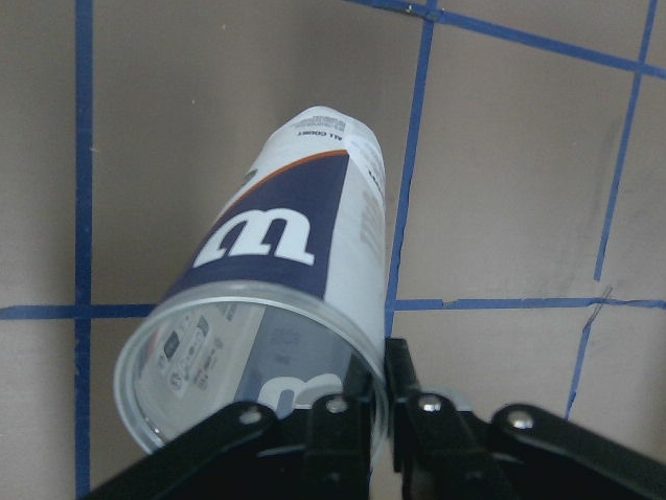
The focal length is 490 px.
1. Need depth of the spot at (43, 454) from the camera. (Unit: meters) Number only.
0.351
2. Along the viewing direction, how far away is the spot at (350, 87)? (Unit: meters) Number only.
0.371
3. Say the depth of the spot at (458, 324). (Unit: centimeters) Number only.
45.7
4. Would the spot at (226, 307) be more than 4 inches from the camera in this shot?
Yes.
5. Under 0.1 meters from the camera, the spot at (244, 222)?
No.
